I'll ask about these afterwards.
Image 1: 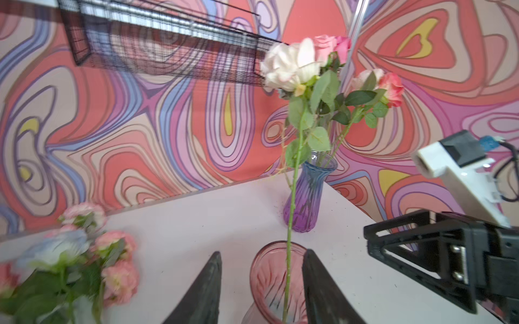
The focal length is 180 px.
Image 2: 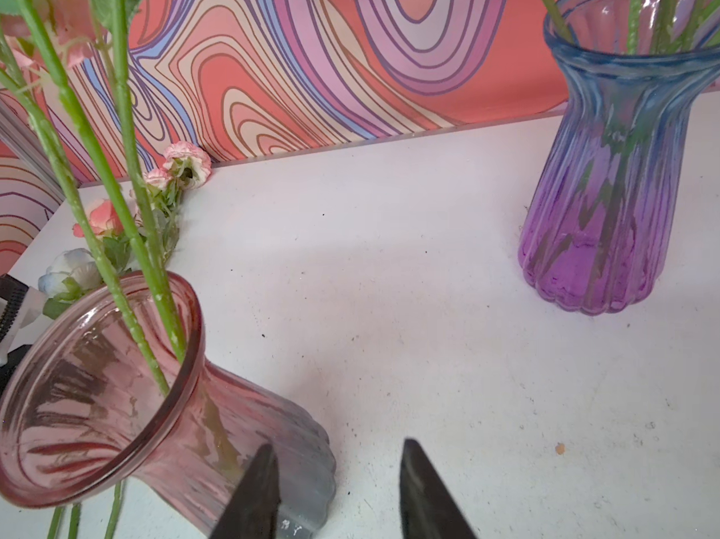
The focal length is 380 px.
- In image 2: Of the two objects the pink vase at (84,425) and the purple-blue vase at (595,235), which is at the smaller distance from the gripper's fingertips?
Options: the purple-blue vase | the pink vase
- the pink vase
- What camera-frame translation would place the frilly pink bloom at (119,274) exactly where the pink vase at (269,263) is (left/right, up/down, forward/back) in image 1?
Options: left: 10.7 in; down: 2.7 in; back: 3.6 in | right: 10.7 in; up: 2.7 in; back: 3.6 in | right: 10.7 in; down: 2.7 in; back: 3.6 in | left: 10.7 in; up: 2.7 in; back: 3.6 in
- right: 10.7 in; up: 2.7 in; back: 3.6 in
